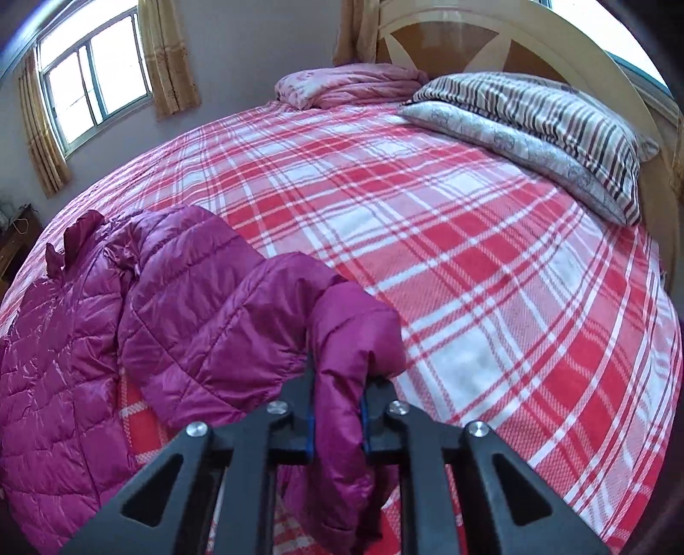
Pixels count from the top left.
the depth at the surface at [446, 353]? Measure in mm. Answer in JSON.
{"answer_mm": 154}
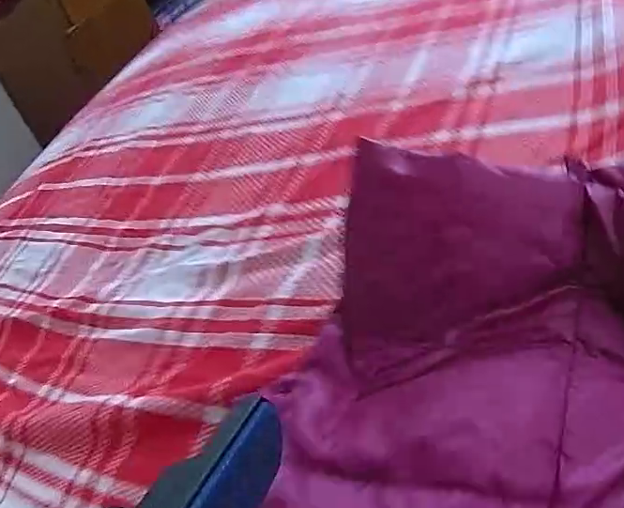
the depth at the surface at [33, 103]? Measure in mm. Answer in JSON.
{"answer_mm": 1844}
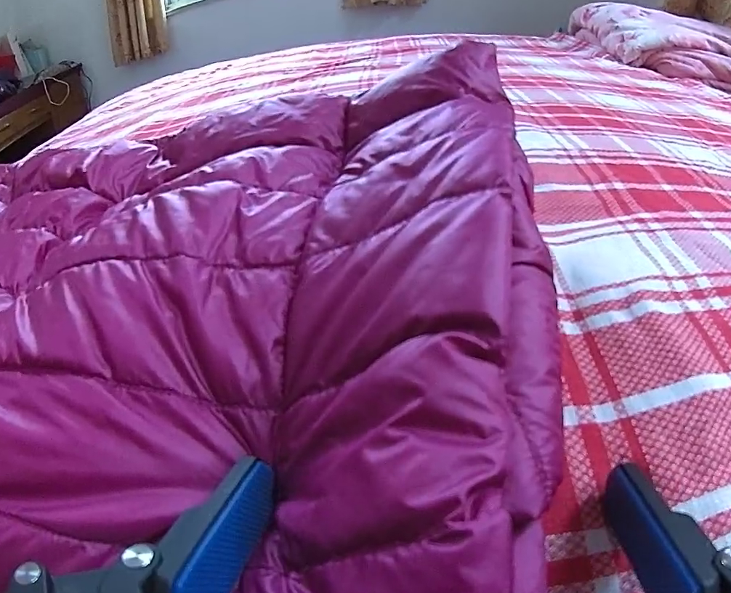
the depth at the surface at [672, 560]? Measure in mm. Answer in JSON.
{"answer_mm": 57}
